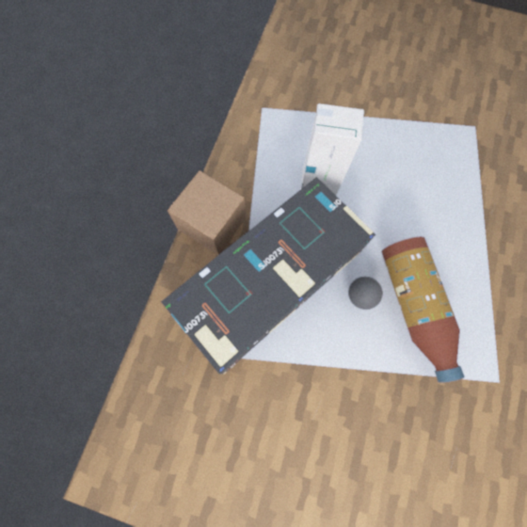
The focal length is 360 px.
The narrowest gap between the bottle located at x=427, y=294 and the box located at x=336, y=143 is 0.102 metres.
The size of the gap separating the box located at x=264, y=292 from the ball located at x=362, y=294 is 0.022 metres.
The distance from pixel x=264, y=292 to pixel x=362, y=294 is 0.124 metres.
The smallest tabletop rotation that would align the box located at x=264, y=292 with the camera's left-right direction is 41°.
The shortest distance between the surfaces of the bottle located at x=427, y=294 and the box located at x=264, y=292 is 0.021 metres.
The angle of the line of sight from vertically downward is 17°.
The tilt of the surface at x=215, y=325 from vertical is 90°.
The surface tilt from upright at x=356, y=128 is 90°.
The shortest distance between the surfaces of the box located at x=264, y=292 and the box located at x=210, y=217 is 0.021 metres.
